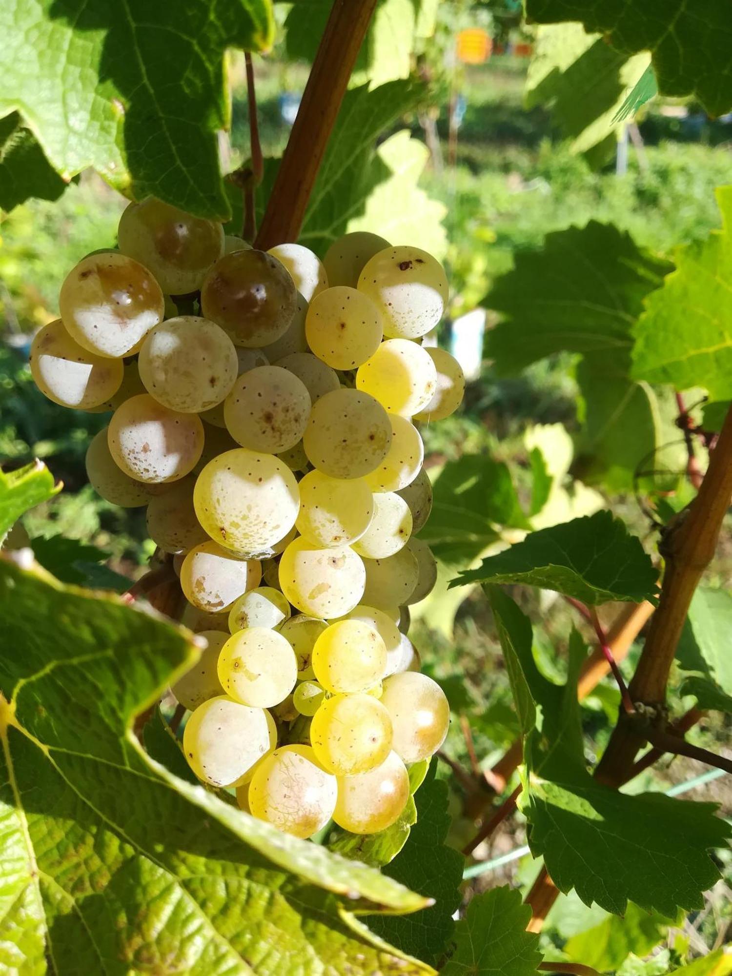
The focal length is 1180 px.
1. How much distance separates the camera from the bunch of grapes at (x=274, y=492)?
183 mm
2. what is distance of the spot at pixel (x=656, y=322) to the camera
276 mm
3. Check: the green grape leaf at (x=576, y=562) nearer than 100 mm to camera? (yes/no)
no
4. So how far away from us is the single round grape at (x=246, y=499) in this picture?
181 mm
